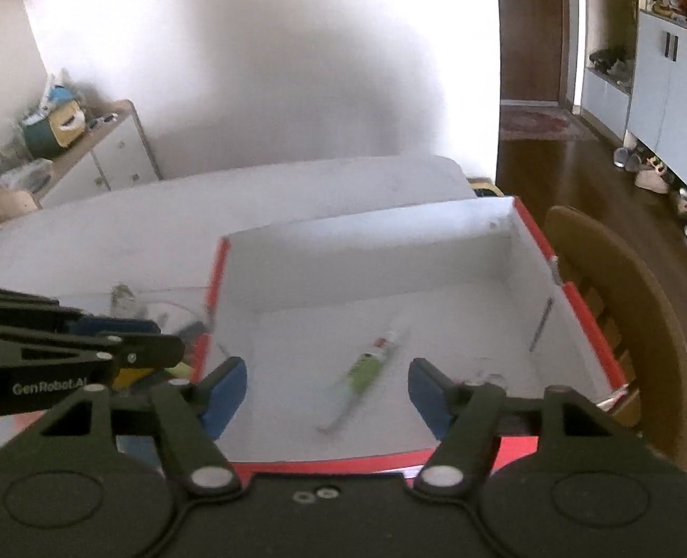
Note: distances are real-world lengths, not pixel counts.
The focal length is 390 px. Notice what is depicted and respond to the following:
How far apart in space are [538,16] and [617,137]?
909 mm

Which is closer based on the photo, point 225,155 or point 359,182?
point 359,182

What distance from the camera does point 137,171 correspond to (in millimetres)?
1169

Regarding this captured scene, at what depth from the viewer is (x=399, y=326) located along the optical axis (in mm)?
353

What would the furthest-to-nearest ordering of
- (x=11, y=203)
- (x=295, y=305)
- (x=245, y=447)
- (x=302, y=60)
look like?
(x=302, y=60) > (x=11, y=203) > (x=295, y=305) > (x=245, y=447)

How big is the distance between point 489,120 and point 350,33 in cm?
52.4

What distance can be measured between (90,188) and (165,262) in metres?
0.711

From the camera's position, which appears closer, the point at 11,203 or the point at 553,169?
the point at 11,203

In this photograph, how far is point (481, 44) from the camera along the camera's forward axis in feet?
3.166

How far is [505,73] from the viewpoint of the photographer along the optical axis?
2.124 metres

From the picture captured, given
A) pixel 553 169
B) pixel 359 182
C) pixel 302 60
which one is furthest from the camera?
pixel 553 169

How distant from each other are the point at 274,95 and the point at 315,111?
0.139 m

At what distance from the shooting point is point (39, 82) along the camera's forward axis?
933mm

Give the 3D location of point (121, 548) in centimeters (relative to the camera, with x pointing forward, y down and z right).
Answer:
(3.7, 3.7, -3.0)

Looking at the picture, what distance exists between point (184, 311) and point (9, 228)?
0.727m

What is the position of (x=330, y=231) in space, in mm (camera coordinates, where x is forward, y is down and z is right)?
(333, -40, -11)

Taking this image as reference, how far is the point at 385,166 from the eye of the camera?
558 mm

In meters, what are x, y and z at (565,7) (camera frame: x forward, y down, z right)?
(1.758, -1.751, 1.455)

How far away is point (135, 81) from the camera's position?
1047 millimetres

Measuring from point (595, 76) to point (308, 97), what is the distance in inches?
77.26

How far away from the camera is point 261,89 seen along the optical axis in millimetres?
1097

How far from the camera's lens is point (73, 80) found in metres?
1.008

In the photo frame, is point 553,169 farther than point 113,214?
Yes
